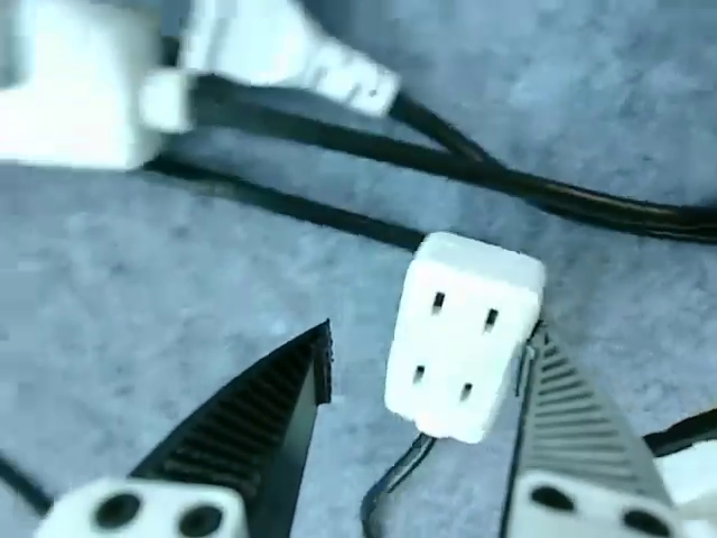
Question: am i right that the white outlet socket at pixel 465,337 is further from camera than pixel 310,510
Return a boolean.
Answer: False

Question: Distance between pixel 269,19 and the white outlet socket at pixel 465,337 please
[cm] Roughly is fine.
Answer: 8

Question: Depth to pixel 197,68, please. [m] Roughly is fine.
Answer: 0.09

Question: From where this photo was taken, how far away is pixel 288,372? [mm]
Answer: 109

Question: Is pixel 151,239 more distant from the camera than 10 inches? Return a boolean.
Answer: False

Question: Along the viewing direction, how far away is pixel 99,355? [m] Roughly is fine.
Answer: 0.14

